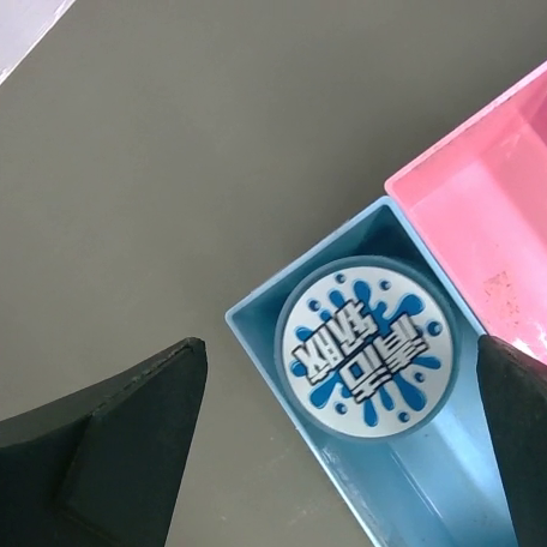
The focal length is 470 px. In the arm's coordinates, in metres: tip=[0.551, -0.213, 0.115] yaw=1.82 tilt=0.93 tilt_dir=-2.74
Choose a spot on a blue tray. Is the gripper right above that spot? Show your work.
Blue tray: pixel (421, 491)
Spot straight below the gripper: (345, 346)
Error right in the picture ≈ 0.022 m
Error up in the picture ≈ -0.075 m
Picture right, in the arm's axes = (cos(yaw), sin(yaw)) = (cos(1.82), sin(1.82)) = (-0.247, 0.969)
Picture up, in the arm's axes = (-sin(yaw), cos(yaw)) = (-0.969, -0.247)
Move = error right * picture right + error up * picture up = 0.022 * (-0.247, 0.969) + (-0.075) * (-0.969, -0.247) = (0.067, 0.040) m
New position = tip + move = (0.551, -0.213) + (0.067, 0.040) = (0.618, -0.173) m
Distance to move = sqrt(0.067^2 + 0.040^2) = 0.078 m
Lined up (within 0.02 m)? 0.078 >= 0.02, so no
